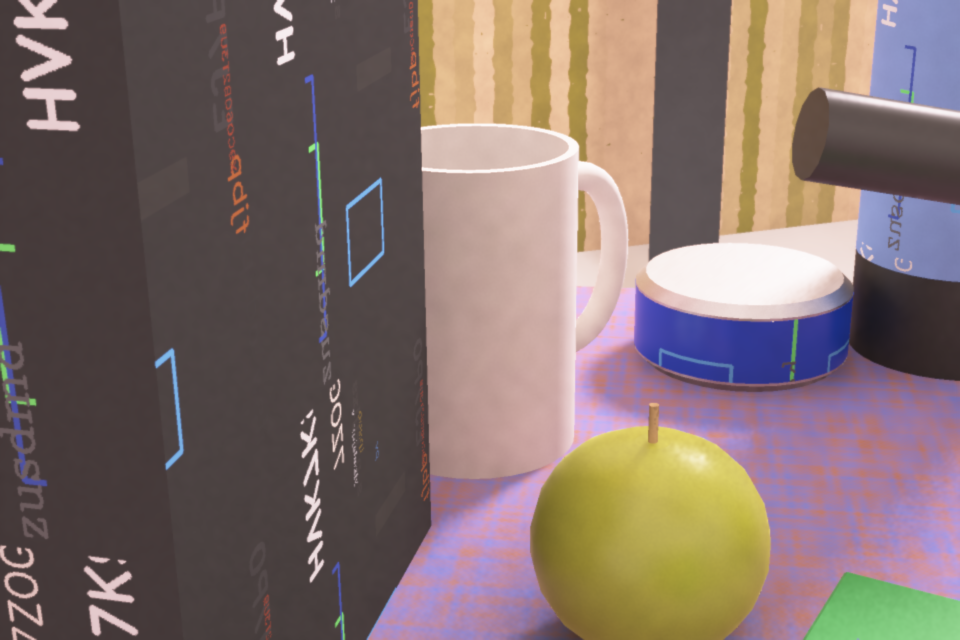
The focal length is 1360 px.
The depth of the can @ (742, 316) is 50.0 cm.
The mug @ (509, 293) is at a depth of 42.8 cm.
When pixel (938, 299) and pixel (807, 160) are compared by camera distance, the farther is pixel (938, 299).
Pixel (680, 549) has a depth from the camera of 32.3 cm.
